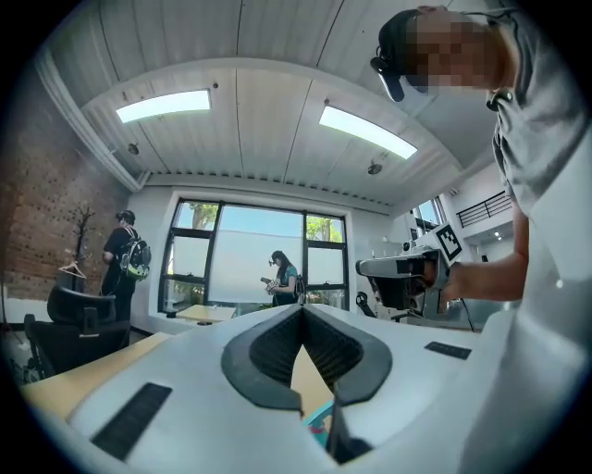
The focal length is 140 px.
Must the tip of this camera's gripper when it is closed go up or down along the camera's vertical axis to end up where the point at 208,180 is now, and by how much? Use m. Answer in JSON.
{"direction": "up", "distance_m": 1.015}

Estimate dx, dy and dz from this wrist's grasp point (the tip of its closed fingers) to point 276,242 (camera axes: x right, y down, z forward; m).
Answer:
(-0.381, 0.034, 2.203)

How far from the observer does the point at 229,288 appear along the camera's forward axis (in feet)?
6.347

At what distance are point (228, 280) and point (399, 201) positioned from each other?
3144mm

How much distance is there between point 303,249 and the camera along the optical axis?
2.396m

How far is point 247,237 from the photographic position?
219.0 centimetres

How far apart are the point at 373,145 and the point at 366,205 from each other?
127.0cm

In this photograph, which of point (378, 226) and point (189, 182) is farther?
point (378, 226)

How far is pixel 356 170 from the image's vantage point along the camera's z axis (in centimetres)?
190.9

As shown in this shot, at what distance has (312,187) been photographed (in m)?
2.471

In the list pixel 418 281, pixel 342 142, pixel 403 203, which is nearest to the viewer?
pixel 418 281

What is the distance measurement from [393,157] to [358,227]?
136.1 centimetres

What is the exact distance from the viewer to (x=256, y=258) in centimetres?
216.1

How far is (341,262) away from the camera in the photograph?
8.381ft

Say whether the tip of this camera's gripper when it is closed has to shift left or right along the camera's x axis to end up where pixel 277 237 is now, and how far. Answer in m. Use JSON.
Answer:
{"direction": "left", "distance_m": 0.353}

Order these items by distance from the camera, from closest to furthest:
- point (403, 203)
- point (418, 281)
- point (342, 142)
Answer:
point (418, 281), point (342, 142), point (403, 203)

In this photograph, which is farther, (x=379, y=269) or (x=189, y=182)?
(x=189, y=182)

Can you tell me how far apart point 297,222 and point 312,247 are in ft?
1.715

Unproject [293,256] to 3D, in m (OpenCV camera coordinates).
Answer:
(-0.079, 0.340, 2.340)

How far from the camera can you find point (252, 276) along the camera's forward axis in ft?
6.839

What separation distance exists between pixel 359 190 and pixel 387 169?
2.143ft

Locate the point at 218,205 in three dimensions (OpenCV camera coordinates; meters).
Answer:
(-1.347, -0.524, 2.148)

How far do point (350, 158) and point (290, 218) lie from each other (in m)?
1.366

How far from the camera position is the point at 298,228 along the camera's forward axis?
2.484 meters

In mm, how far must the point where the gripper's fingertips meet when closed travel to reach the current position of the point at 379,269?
126

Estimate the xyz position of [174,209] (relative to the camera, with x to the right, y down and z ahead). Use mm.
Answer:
(-2066, -454, 1855)
